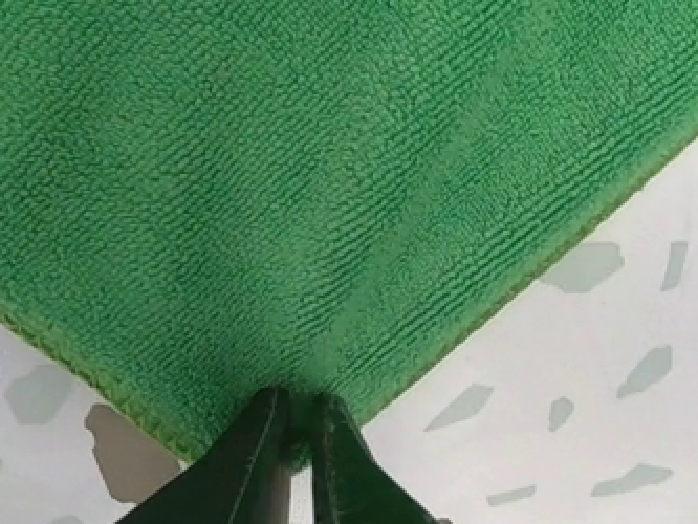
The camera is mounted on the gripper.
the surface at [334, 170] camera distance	125 mm.
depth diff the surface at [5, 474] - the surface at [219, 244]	21 mm.
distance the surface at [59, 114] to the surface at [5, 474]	72 mm.
